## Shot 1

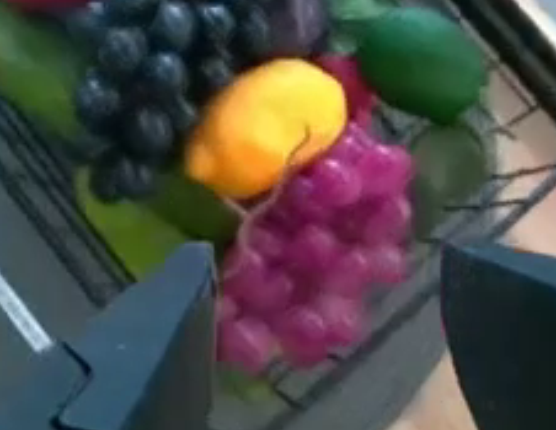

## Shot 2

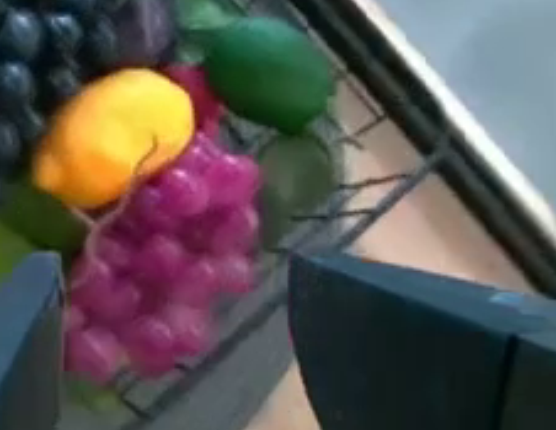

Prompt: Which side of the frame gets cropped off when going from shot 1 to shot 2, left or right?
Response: left

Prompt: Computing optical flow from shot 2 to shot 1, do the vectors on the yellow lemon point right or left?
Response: right

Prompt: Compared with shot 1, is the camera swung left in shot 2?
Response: no

